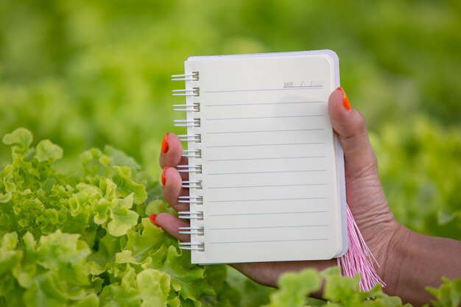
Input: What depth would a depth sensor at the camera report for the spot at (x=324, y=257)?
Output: About 59.7 cm
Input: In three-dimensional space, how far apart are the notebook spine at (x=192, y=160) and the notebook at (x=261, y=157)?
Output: About 4.7 cm
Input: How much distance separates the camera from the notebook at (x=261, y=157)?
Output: About 60.3 cm
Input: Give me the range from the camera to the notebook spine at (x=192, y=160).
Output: About 60.4 cm
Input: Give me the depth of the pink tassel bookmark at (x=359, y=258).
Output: About 61.3 cm
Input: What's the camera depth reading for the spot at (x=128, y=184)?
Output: About 62.6 cm
